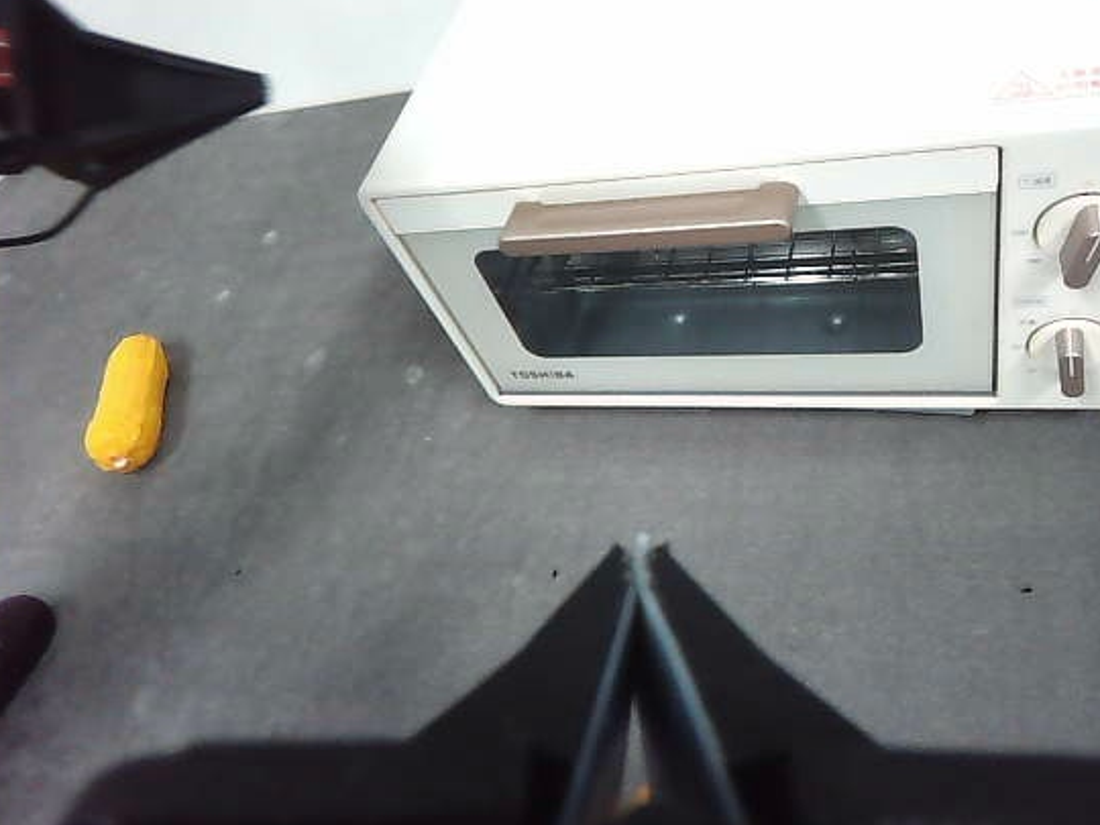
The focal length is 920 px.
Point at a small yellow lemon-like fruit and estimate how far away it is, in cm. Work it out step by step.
Location: (125, 426)
Endpoints: (101, 394), (161, 413)
Span in pixels = √((161 - 101)² + (413 - 394)²) = 63 px
Actual span ≈ 4.4 cm
Depth = focal length × actual span / span in pixels = 920 × 4.4 / 63 = 64.3 cm
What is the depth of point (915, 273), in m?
0.420
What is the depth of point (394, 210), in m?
0.456
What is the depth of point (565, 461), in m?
0.572
